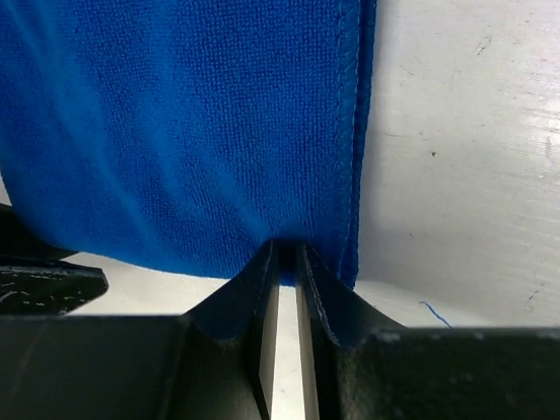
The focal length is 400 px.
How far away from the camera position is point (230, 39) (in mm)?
112

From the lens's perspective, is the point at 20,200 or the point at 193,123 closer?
the point at 193,123

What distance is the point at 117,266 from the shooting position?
211mm

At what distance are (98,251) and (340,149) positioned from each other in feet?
0.394

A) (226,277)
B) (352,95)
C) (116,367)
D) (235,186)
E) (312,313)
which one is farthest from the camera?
(226,277)

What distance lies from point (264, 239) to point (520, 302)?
8.9 cm

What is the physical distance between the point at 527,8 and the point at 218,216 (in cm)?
11.0

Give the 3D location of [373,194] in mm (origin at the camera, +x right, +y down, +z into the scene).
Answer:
(31, -5, 132)

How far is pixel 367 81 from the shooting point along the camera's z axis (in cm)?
11.2

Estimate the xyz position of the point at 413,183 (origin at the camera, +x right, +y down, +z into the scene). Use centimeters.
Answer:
(4.2, -0.9, 12.5)

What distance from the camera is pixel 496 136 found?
109 mm

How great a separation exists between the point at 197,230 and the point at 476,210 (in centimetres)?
9.7

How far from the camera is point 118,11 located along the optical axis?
11.9cm

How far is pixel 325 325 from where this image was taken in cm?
7.3

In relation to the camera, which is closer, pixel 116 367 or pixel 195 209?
pixel 116 367

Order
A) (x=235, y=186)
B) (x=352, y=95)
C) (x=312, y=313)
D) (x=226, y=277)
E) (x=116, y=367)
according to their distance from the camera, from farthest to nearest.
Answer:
1. (x=226, y=277)
2. (x=235, y=186)
3. (x=352, y=95)
4. (x=312, y=313)
5. (x=116, y=367)

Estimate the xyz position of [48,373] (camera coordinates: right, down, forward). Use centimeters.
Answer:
(-1.8, 1.3, 3.2)

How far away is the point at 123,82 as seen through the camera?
131 millimetres

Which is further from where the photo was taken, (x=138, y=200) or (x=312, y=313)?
(x=138, y=200)

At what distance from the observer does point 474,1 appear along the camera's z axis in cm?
9.6

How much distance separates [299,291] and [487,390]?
10.6 centimetres

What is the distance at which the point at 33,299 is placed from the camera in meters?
0.158

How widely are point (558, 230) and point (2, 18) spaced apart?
192 millimetres
